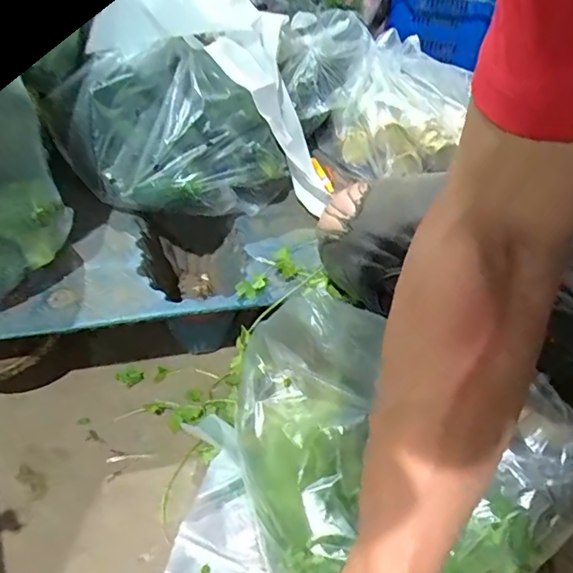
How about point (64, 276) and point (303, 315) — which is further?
point (64, 276)

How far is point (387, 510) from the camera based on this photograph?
0.302 metres

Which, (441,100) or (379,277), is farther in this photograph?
(441,100)

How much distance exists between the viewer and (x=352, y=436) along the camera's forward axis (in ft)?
1.550

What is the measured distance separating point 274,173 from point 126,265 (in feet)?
0.761

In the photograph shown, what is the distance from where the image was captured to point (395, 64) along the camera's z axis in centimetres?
92.4

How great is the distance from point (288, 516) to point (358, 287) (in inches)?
9.13

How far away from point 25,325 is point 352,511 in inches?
14.75

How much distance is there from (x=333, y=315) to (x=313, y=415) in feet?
0.333

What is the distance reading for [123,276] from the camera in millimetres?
620

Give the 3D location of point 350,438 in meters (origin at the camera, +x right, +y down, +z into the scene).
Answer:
(0.058, 0.137, 0.472)

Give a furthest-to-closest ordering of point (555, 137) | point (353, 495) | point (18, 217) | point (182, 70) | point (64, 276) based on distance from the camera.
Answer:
1. point (182, 70)
2. point (64, 276)
3. point (18, 217)
4. point (353, 495)
5. point (555, 137)

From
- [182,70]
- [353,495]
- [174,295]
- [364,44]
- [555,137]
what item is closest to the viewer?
[555,137]

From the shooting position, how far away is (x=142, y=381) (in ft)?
2.196

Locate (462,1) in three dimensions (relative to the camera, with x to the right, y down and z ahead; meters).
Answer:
(0.408, -0.661, 1.216)

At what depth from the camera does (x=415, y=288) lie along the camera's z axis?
0.310m

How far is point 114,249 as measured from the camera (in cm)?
65.3

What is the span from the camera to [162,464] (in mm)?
604

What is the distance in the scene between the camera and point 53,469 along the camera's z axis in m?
0.582

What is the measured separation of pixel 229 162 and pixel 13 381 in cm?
38.0

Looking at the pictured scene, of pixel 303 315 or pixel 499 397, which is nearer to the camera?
pixel 499 397

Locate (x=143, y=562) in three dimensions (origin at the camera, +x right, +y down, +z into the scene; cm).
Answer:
(-14.3, 27.7, 52.4)

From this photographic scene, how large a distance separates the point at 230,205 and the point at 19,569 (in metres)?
0.462
